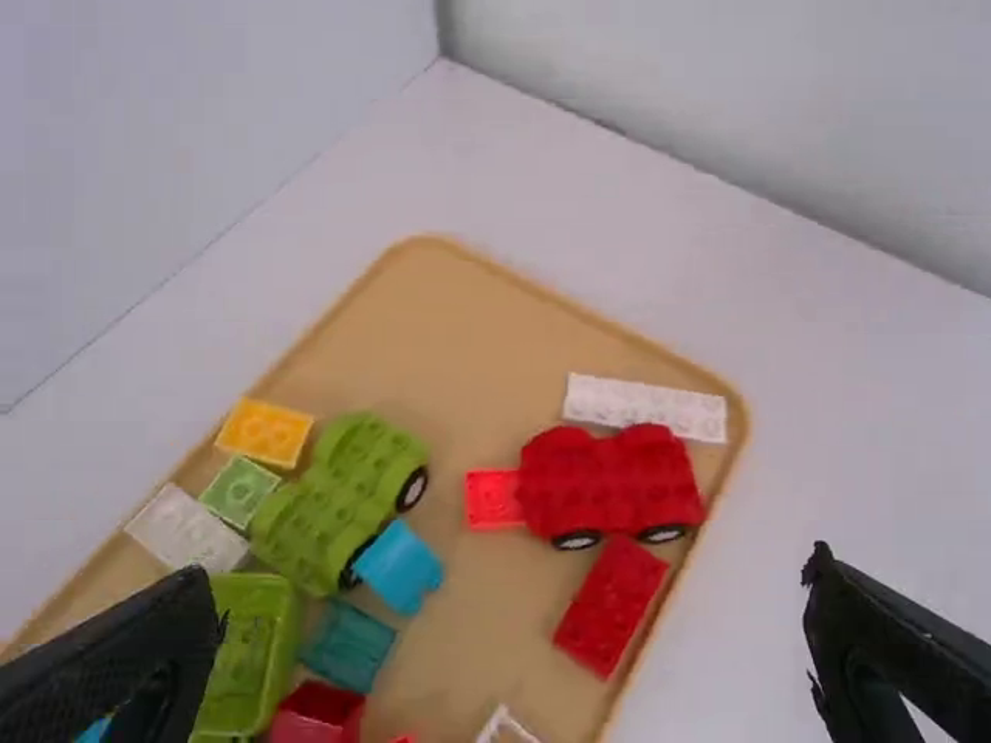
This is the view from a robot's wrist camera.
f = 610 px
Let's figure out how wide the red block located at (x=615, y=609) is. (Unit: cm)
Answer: 3.3 cm
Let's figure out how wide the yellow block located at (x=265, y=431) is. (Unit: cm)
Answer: 3.2 cm
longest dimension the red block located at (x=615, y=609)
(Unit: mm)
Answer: 63 mm
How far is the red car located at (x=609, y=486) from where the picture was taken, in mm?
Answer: 315 mm
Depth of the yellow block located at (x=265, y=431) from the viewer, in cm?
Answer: 33.8 cm
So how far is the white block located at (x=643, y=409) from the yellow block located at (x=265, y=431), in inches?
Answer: 8.6 in
